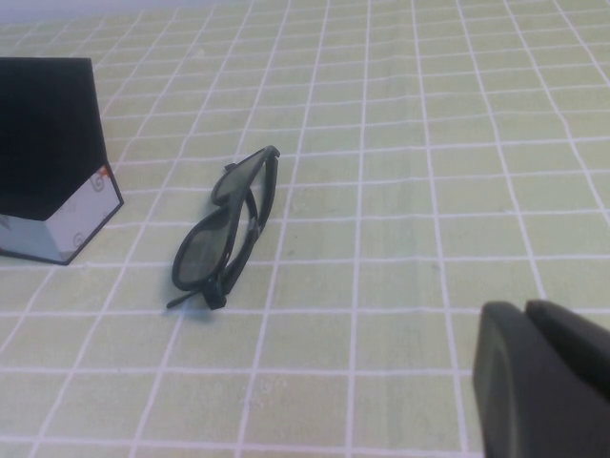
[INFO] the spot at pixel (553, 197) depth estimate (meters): 0.370
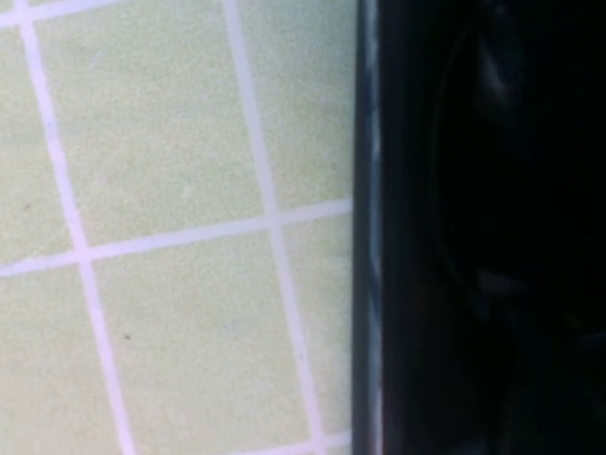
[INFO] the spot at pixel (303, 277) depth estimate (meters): 0.144
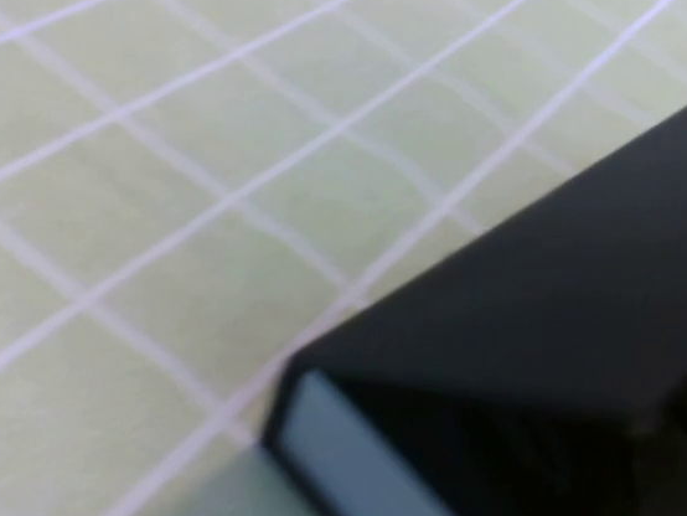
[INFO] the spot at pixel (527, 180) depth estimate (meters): 0.231
